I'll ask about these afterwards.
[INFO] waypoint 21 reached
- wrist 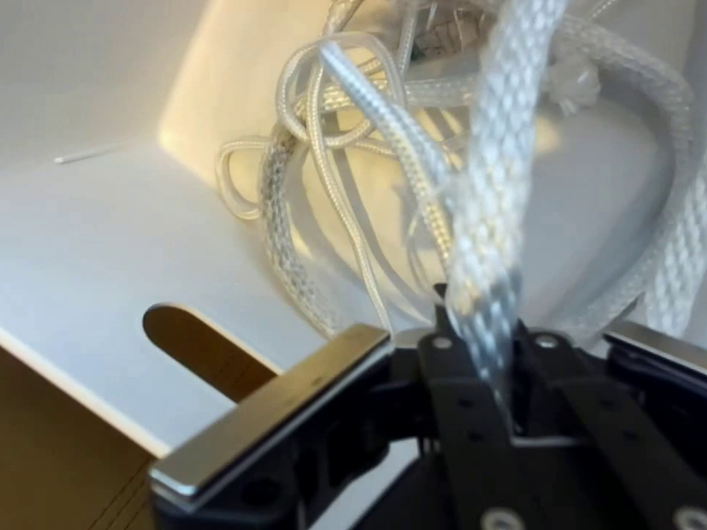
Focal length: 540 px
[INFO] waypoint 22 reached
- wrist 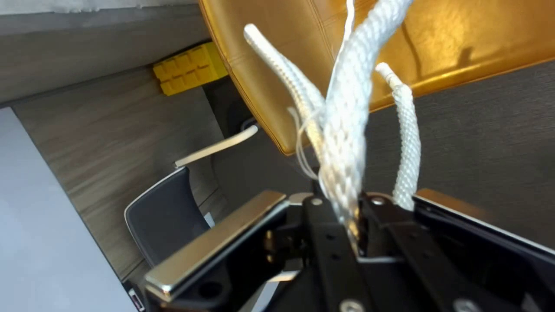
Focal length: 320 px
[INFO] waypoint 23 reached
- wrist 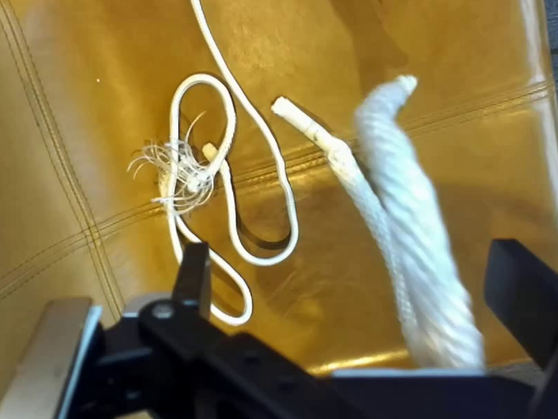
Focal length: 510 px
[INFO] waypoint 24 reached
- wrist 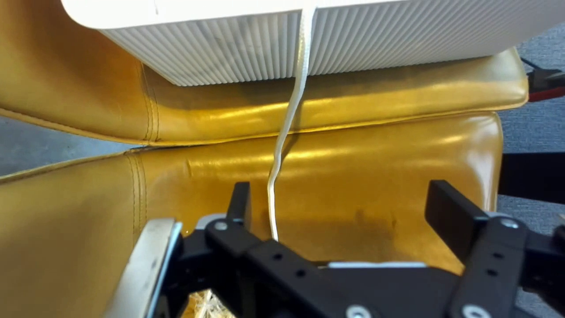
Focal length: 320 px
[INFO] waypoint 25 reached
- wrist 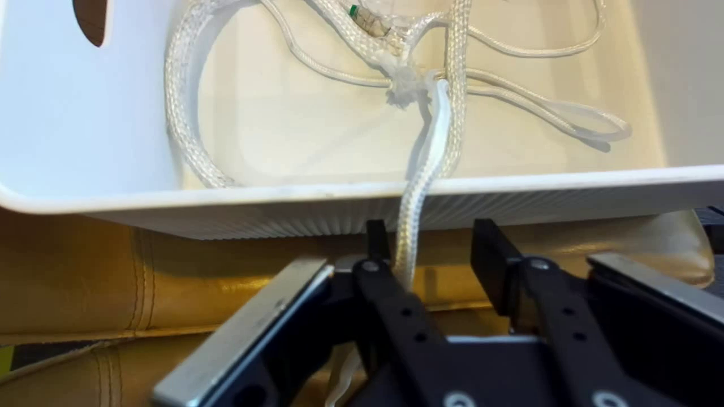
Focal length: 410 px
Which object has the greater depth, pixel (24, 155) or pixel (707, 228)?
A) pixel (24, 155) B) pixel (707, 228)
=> B
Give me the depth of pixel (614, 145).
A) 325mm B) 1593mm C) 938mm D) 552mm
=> A
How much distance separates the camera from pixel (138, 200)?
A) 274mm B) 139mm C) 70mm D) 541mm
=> B
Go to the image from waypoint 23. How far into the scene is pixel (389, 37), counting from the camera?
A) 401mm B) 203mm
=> A
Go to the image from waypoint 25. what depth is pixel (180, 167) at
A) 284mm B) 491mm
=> A
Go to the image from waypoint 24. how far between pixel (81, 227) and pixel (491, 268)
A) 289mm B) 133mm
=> A
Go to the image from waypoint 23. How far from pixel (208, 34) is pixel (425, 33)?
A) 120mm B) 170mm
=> B
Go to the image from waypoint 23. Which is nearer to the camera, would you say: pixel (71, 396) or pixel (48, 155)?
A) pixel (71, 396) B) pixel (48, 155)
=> A
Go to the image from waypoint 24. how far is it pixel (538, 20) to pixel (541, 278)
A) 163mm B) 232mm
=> B
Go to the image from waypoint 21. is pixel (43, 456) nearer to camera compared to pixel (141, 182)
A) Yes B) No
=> A
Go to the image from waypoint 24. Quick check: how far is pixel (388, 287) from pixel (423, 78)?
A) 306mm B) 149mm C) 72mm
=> A
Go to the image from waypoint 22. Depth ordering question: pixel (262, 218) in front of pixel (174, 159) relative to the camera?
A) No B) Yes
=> B
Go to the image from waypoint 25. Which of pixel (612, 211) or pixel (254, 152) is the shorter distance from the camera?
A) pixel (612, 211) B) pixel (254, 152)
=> A
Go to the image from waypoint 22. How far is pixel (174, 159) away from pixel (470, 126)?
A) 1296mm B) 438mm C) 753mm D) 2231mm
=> A
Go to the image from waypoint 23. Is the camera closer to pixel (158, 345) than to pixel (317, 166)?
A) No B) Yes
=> B
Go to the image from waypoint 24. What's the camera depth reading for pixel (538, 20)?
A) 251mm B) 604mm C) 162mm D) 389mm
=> A
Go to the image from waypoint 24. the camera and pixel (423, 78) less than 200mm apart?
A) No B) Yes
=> A
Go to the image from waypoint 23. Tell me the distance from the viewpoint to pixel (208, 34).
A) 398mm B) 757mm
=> A
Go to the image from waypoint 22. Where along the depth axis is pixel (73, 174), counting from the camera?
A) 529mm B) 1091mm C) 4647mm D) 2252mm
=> B
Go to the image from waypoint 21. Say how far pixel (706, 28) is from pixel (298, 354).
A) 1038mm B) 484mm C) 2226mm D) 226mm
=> D
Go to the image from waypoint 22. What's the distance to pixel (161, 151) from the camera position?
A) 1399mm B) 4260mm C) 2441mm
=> A
